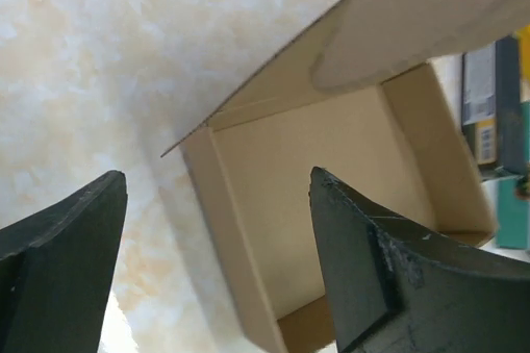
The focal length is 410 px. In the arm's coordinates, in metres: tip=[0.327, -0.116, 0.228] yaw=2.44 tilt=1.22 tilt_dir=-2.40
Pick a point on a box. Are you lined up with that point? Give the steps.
Box: at (333, 158)
Spot straight below the gripper: (137, 227)
Gap right in the image ≈ 0.195 m
Gap up in the image ≈ 0.074 m
Image right, in the arm's axes = (cos(yaw), sin(yaw)) = (cos(2.44), sin(2.44)) = (-0.764, 0.645)
Image up, in the arm's axes = (-sin(yaw), cos(yaw)) = (-0.645, -0.764)
Move = gap right × image right + gap up × image up = 0.195 × (-0.764, 0.645) + 0.074 × (-0.645, -0.764) = (-0.197, 0.069) m
Target = tip + move = (0.327, -0.116) + (-0.197, 0.069) = (0.130, -0.047) m
Distance to move = √((-0.197)² + 0.069²) = 0.209 m
Lined up (within 0.02 m)? 0.209 ≥ 0.02, so no
